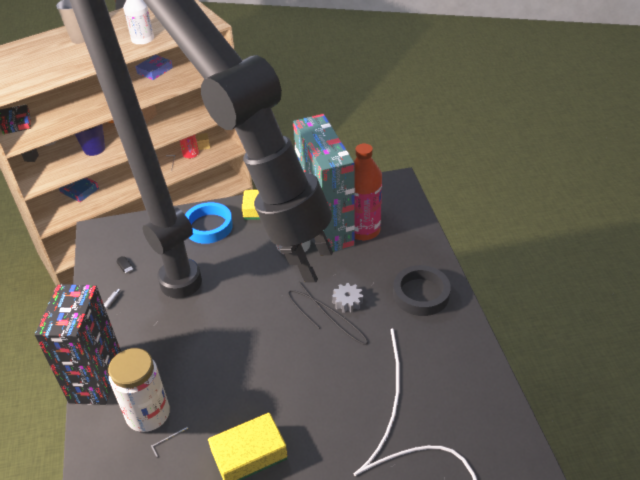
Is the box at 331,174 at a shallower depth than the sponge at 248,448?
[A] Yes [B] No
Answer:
B
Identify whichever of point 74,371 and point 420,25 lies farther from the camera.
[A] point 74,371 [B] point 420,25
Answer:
B
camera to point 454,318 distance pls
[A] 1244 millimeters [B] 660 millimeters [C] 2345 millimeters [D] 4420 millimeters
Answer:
A
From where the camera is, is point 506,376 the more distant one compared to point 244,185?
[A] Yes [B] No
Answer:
B
